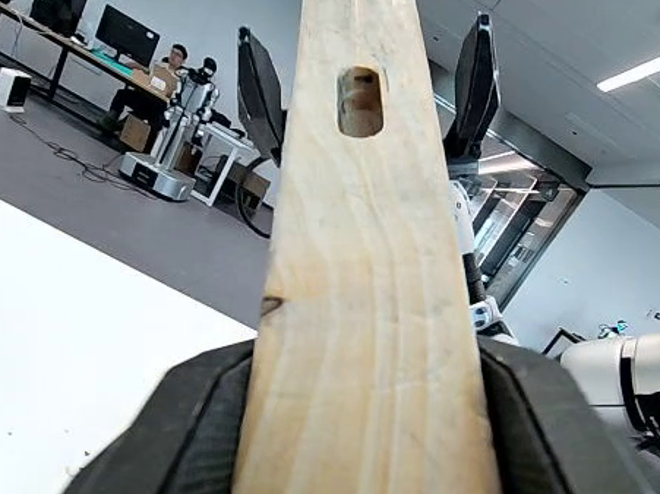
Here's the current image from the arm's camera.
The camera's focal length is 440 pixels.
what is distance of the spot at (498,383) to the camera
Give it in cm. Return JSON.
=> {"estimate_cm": 6.9}
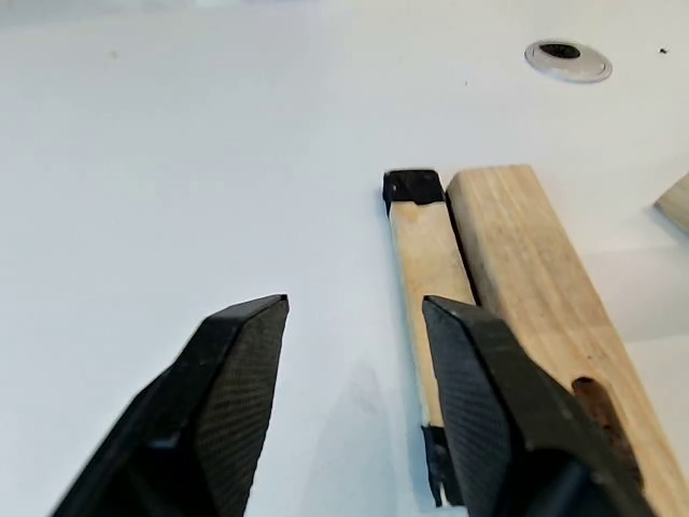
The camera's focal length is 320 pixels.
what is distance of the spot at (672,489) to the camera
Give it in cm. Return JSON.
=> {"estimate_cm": 10.4}
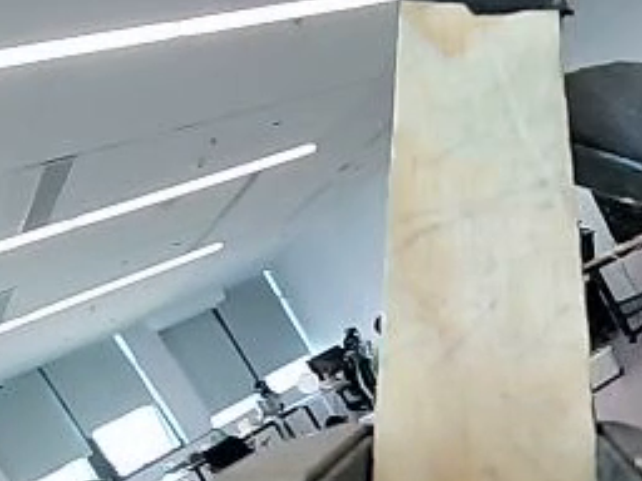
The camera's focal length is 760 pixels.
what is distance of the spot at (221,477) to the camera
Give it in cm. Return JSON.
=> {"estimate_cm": 8.0}
